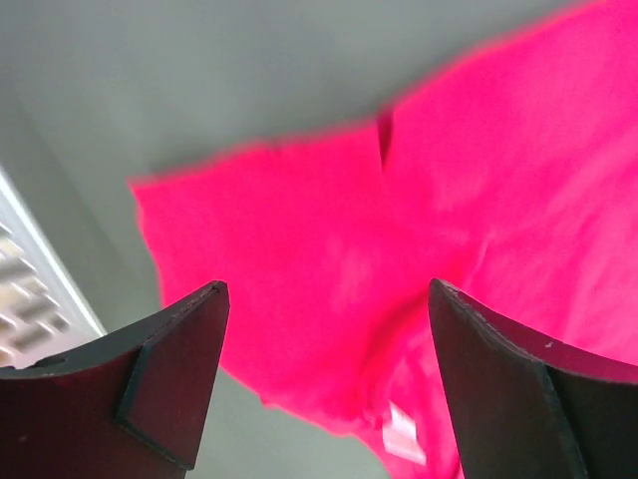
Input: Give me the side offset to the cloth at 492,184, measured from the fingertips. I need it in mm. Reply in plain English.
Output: From here, 100 mm to the right.
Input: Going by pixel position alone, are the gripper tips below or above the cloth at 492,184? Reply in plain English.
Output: The gripper tips appear below the cloth at 492,184 in the photo.
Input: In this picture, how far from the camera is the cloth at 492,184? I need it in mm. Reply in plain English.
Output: Its depth is about 234 mm.
